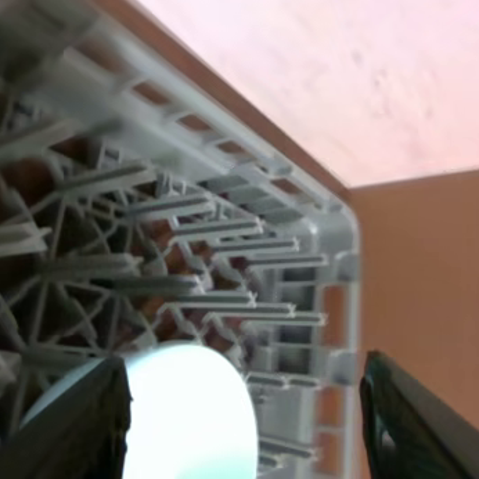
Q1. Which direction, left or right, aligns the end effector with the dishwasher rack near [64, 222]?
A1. To bring the tool in line with the dishwasher rack, nudge it left.

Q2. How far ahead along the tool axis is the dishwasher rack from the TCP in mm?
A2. Projected onto the approach axis, the distance from the fingertips to the dishwasher rack comes to 187 millimetres.

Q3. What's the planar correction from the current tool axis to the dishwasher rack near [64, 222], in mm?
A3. To center the dishwasher rack near [64, 222] on the tool axis, the gripper moves 110 millimetres left and 43 millimetres down.

